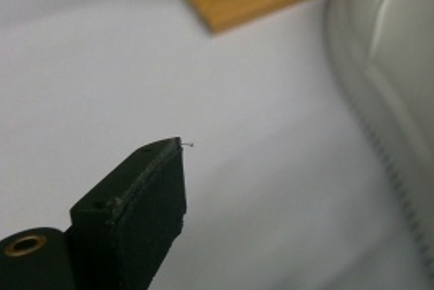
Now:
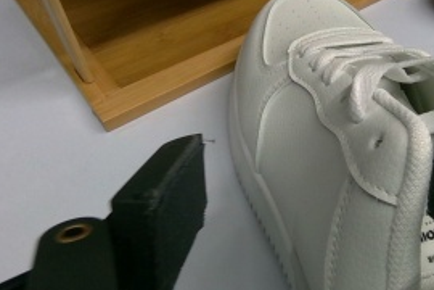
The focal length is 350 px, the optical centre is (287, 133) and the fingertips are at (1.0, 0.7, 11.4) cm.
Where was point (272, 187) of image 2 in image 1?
[390, 72]
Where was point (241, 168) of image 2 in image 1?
[346, 69]
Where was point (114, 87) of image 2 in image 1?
out of view
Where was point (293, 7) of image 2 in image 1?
out of view
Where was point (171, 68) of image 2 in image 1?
out of view
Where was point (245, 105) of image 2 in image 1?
[353, 8]
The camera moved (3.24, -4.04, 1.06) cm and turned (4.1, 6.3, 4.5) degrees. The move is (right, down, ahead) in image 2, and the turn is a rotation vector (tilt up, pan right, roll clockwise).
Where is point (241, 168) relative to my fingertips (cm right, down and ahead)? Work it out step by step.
Same point in image 1: (346, 69)
Lens distortion: small
With the camera's turn undone = (346, 69) rotated by (-4.1, -6.3, -4.5) degrees = (303, 92)
Disparity in y = 92 - 168 = -76 px
Pixels from centre = 92 - 133 = -41 px
Depth = (focal length * move down - pixels from centre * move ahead) / disparity = (350 * (-4.04) - (-41) * 1.06) / (-76) = (-1414 - (-43.46)) / (-76) = -1370.54 / (-76) = 18.0 cm
Right of the camera = (x - centre x) * depth / focal length = (241 - 287) * 18.0 / 350 = -2.4 cm
Down from the camera = (y - centre y) * depth / focal length = (168 - 133) * 18.0 / 350 = 1.8 cm
From the fingertips = (right, down, depth) - fingertips = (-2.4, 1.8, 18.0) - (1.0, 0.7, 11.4) = (-3.4, 1.1, 6.6) cm
Would the fingertips close on that exact spot? no
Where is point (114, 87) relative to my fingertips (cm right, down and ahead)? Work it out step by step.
Same point in image 1: out of view, so can't triangulate
Depth ≈ 22.2 cm
Right of the camera = (x - centre x) * depth / focal length = (114 - 287) * 22.2 / 350 = -11.0 cm
Down from the camera = (y - centre y) * depth / focal length = (87 - 133) * 22.2 / 350 = -2.9 cm
From the fingertips = (right, down, depth) - fingertips = (-11.0, -2.9, 22.2) - (1.0, 0.7, 11.4) = (-12.0, -3.6, 10.8) cm
Would the fingertips close on that exact spot? no
